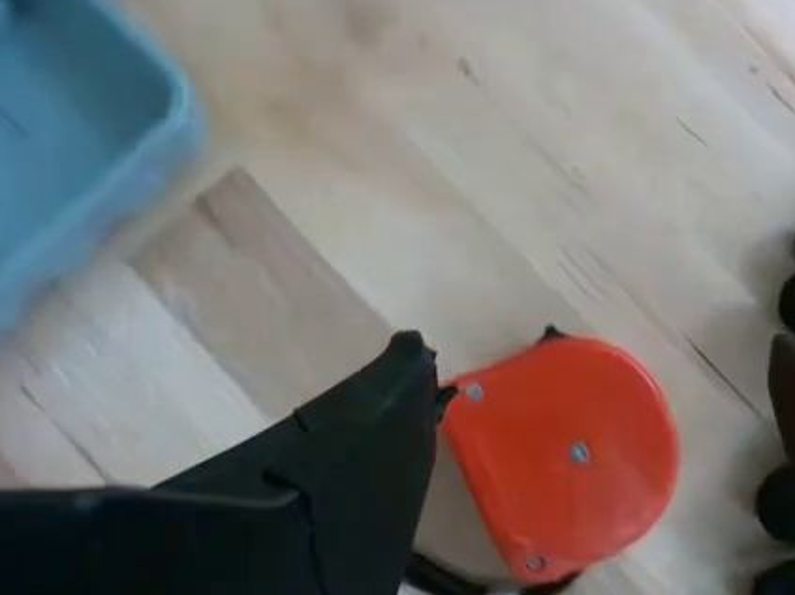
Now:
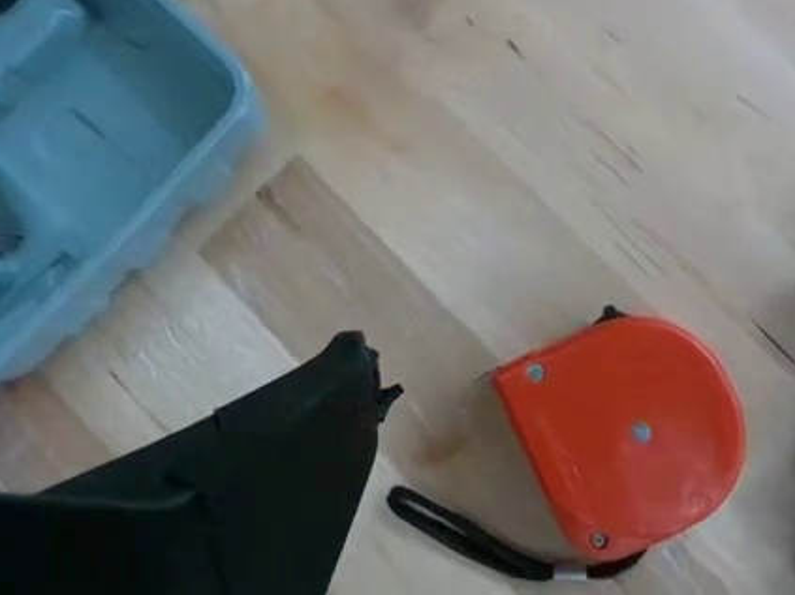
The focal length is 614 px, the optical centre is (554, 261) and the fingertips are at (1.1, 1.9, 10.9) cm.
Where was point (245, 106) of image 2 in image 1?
[183, 114]
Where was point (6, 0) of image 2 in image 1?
out of view
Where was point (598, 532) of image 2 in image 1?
[535, 554]
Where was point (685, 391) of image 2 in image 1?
[622, 412]
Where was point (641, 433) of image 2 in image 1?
[579, 453]
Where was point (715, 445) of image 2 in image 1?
[649, 466]
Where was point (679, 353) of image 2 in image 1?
[618, 374]
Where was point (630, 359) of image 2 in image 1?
[570, 379]
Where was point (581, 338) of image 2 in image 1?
[522, 358]
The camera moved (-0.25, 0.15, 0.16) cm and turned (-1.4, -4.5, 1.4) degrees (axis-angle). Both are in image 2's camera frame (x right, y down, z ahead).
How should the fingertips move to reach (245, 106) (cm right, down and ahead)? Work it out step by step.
Match in image 1: (183, 114)
Lens distortion: small
With the camera's turn undone = (183, 114) rotated by (1.4, 4.5, -1.4) degrees = (241, 113)
Shift in y = 113 - 106 = 7 px, too small to triangulate
Depth by eye ~ 17.3 cm
Right of the camera = (x - centre x) * depth / focal length = (245 - 554) * 17.3 / 614 = -8.7 cm
Down from the camera = (y - centre y) * depth / focal length = (106 - 261) * 17.3 / 614 = -4.4 cm
From the fingertips = (right, down, depth) - fingertips = (-8.7, -4.4, 17.3) - (1.1, 1.9, 10.9) = (-9.8, -6.3, 6.4) cm
Would the fingertips close on that exact spot? no
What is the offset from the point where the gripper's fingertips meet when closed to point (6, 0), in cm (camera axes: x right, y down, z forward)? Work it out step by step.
Match in image 1: out of view, so can't triangulate
Depth by eye ~ 18.5 cm
Right of the camera ~ -16.7 cm
Down from the camera ~ -8.0 cm
From the fingertips = (right, down, depth) - fingertips = (-16.7, -8.0, 18.5) - (1.1, 1.9, 10.9) = (-17.8, -9.9, 7.6) cm
Would the fingertips close on that exact spot? no
